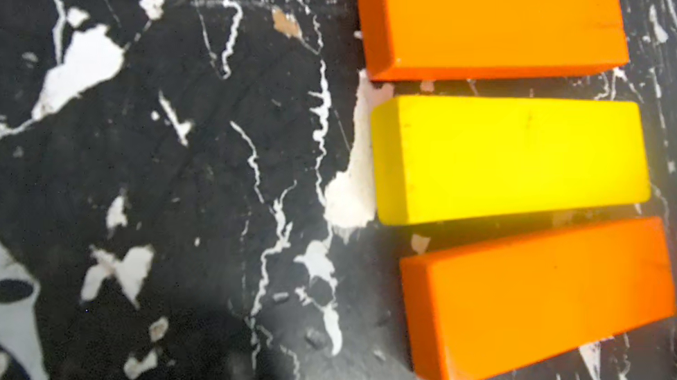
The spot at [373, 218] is 0.0cm above the table.
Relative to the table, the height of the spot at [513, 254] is 1.7cm.
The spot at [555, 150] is 1.8cm above the table.
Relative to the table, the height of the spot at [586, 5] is 1.5cm.
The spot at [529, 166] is 1.8cm above the table.
